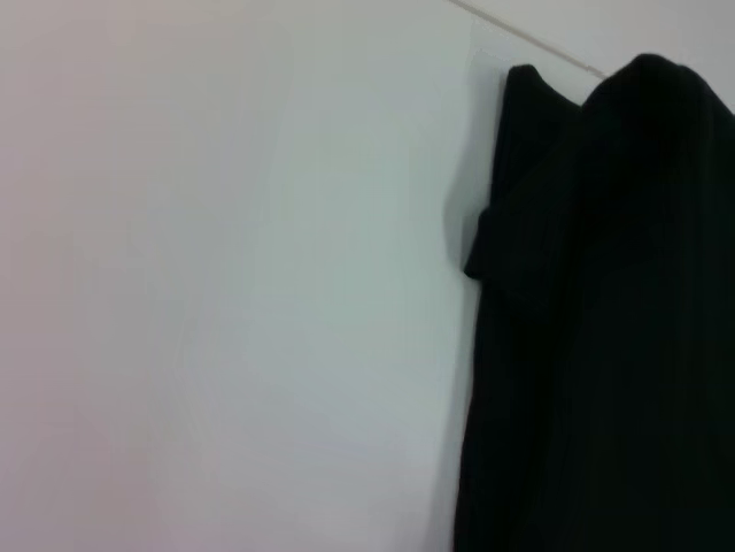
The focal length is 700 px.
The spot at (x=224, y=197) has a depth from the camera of 24 cm.
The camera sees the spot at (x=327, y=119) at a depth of 27 cm.
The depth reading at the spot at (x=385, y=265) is 26 cm.
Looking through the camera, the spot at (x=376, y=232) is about 26 cm away.
